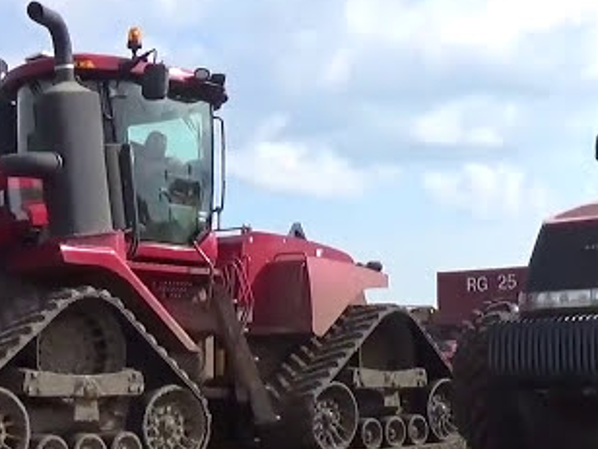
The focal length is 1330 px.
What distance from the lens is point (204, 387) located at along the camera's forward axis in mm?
10730

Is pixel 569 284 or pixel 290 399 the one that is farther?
pixel 290 399

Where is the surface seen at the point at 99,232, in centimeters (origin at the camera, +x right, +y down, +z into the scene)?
(-140, 6, 957)

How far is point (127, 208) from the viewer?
10047 mm

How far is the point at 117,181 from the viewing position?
9.86 m

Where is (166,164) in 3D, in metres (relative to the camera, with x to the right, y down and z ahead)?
(-1.02, -0.46, 10.46)

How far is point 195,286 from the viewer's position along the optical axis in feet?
35.8

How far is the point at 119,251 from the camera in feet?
32.5

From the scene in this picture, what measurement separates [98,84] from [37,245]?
4.85ft

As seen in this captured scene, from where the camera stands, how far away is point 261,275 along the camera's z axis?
11504mm

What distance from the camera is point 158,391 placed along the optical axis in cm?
979

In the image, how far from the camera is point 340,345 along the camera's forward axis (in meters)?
11.4

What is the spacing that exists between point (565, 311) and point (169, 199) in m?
3.48

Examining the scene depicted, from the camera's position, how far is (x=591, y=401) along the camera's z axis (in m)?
9.14

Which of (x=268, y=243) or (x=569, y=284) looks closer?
(x=569, y=284)

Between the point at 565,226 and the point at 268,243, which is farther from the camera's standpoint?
the point at 268,243

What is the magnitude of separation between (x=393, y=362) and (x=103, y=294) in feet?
12.6

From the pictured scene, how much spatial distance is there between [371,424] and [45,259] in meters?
3.76

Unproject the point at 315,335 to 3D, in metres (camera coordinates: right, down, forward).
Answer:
(0.14, 0.95, 11.42)

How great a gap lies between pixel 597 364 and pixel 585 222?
1108mm

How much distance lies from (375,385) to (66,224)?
3.52 m
